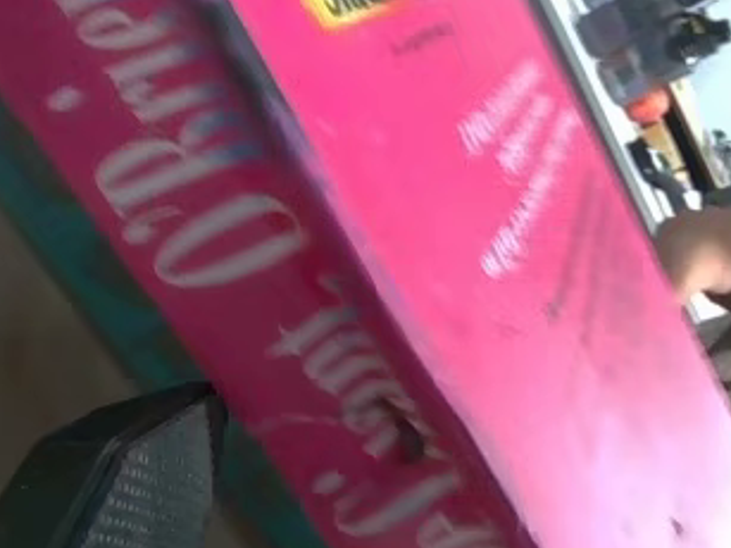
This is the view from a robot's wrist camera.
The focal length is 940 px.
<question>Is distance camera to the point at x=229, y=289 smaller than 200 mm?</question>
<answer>Yes</answer>
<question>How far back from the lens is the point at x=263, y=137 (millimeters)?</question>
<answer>I'd estimate 87 mm.</answer>
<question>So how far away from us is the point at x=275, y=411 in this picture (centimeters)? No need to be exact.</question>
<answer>Roughly 10 cm from the viewpoint.</answer>
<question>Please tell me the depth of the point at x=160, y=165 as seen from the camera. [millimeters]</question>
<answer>The depth is 91 mm.</answer>
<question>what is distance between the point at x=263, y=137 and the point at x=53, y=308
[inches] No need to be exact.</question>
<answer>2 in or so.</answer>
